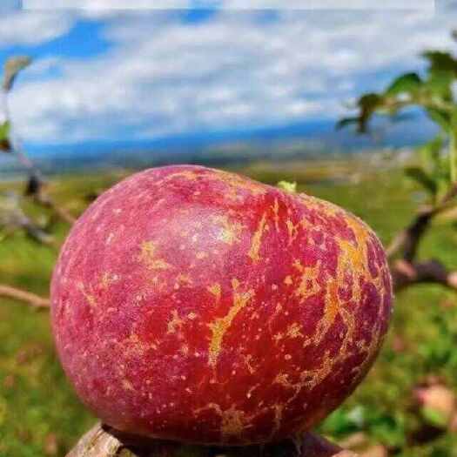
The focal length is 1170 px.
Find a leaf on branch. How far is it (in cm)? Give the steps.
Pixel: (405, 84)
Edge pixels: (386, 92), (420, 79)
Apparent size = sqrt((420 - 386)**2 + (92 - 79)**2) = 36 px
True size ~ 3.1 cm
Distance = focal length * true size / apparent size = 1170 * 3.1 / 36 = 100.8 cm
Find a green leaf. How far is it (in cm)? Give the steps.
Pixel: (367, 109)
Edge pixels: (359, 132), (373, 92)
Apparent size = sqrt((373 - 359)**2 + (132 - 92)**2) = 42 px
True size ~ 3.7 cm
Distance = focal length * true size / apparent size = 1170 * 3.7 / 42 = 103.1 cm
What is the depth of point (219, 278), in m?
0.665
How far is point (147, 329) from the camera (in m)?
0.668
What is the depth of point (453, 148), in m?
1.007
